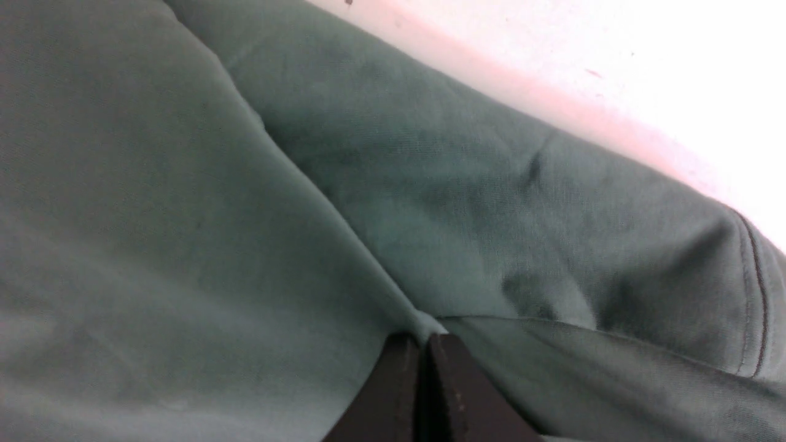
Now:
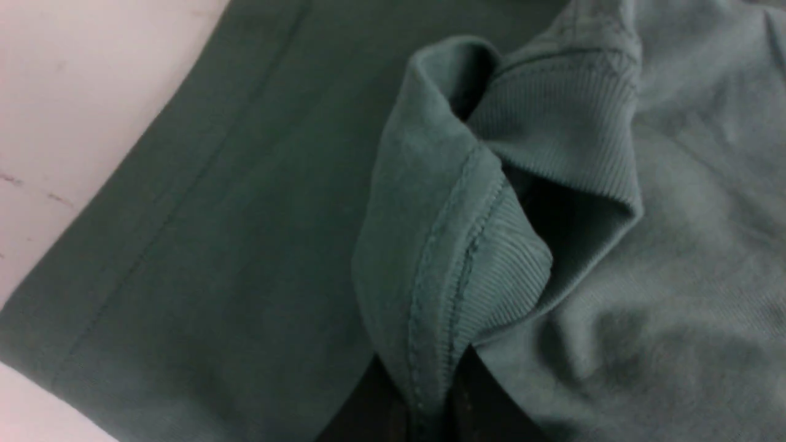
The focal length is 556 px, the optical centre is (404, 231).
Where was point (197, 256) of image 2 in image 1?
out of view
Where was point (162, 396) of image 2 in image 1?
out of view
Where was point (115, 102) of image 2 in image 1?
out of view
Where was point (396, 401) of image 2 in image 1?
on the gripper
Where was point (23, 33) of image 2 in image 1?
out of view
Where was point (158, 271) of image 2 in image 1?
out of view
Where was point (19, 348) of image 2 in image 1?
out of view
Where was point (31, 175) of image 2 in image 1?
out of view
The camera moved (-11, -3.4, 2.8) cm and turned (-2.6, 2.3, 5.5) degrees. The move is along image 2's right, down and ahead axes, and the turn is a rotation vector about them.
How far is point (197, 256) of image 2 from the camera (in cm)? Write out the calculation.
In image 1: out of view, so can't triangulate
Estimated depth: about 17.5 cm
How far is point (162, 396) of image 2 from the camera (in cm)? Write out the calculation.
In image 1: out of view, so can't triangulate
Estimated depth: about 16.8 cm
